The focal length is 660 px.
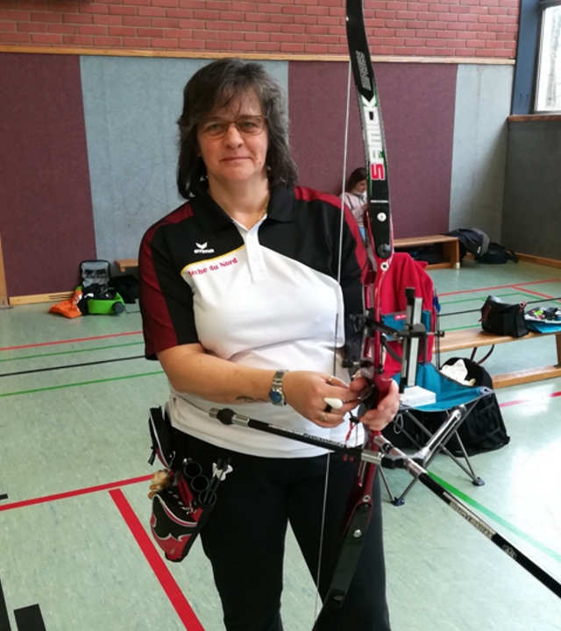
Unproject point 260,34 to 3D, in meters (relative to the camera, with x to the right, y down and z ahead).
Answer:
(-0.17, -2.46, 5.80)

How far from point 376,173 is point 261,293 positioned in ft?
0.87

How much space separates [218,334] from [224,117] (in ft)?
1.16

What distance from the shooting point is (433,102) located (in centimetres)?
662

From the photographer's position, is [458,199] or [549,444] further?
[458,199]

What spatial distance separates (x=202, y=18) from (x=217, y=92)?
499 centimetres

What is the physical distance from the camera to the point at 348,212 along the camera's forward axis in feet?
3.78

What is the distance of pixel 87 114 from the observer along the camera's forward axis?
17.6 ft

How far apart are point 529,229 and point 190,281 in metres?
6.48

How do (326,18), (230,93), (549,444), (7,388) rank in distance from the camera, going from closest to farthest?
1. (230,93)
2. (549,444)
3. (7,388)
4. (326,18)

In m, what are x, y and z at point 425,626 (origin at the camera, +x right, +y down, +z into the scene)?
(0.38, 0.82, 1.75)

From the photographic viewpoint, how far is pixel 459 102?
676cm

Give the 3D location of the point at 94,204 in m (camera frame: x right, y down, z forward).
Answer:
(-1.56, -0.93, 5.55)

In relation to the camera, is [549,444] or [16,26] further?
[16,26]

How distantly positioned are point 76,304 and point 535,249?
4.59 meters

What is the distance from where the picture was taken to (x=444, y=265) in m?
6.67

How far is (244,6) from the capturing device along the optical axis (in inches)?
223

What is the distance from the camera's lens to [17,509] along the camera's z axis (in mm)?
2326

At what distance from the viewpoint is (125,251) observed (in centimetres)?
577

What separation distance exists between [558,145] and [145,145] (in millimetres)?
3925

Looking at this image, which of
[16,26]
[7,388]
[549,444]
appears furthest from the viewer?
[16,26]

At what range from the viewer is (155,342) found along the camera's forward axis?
3.66 feet

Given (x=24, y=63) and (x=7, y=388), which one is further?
(x=24, y=63)
